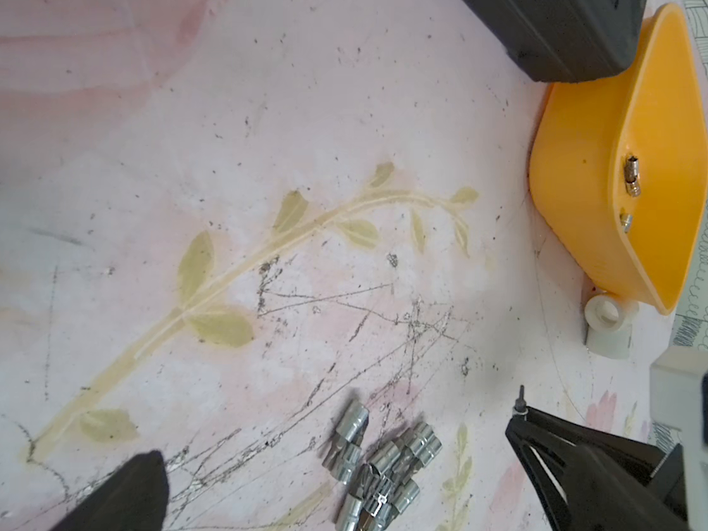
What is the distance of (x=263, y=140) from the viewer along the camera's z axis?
17.3 centimetres

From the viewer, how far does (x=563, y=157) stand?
0.280 m

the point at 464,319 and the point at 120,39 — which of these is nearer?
the point at 120,39

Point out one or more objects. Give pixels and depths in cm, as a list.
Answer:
- small white cylinder [609,331]: 40.0 cm

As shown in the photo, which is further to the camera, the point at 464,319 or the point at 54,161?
the point at 464,319

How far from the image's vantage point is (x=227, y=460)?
0.623 feet

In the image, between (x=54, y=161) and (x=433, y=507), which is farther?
(x=433, y=507)

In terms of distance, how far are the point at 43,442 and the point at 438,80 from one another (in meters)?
0.228

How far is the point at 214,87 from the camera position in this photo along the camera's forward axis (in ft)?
0.513

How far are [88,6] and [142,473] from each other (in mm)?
125

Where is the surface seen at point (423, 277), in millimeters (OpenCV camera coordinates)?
(42, 6, 254)

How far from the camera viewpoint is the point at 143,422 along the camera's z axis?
0.537ft

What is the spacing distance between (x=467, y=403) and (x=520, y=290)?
0.091 meters

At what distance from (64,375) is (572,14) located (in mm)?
266

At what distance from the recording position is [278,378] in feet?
0.653

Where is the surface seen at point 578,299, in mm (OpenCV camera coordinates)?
(221, 30, 413)

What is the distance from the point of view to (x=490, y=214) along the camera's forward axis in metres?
0.288

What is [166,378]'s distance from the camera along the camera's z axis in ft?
0.545
